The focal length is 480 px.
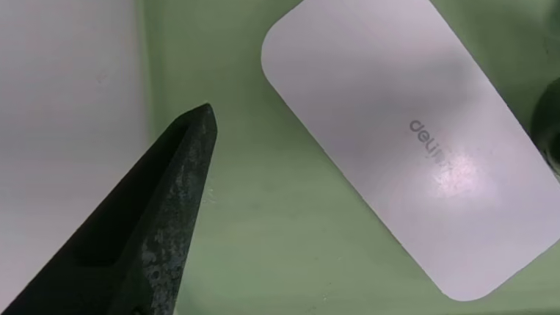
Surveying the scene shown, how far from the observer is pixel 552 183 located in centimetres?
16.2

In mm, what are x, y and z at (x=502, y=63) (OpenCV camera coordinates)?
(91, -38, 181)

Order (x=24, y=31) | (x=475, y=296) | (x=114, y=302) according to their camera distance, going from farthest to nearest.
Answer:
(x=24, y=31), (x=475, y=296), (x=114, y=302)

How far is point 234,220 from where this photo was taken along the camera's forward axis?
0.665 feet

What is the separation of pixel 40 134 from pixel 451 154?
161 millimetres

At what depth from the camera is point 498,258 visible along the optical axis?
17.0 cm

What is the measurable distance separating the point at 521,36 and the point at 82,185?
18.9 centimetres

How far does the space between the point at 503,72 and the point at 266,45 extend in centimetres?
9.7

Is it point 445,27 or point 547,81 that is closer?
point 445,27

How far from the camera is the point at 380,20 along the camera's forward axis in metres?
0.156

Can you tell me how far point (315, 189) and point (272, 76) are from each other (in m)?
0.055

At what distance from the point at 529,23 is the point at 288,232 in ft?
0.431

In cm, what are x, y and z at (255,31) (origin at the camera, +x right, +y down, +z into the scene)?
(-0.9, -4.9, 18.7)

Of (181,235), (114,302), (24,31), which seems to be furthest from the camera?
(24,31)

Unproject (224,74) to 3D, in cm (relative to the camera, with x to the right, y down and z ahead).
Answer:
(-2.1, -3.3, 19.1)

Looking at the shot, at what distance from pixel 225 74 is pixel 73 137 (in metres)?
0.067

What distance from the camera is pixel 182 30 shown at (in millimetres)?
189

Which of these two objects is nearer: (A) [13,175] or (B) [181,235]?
(B) [181,235]

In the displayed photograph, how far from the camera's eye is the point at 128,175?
0.316ft

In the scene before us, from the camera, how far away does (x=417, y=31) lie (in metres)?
0.155

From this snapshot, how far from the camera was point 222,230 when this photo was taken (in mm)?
204

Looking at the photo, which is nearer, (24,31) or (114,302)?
(114,302)

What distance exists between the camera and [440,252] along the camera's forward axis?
0.169 meters
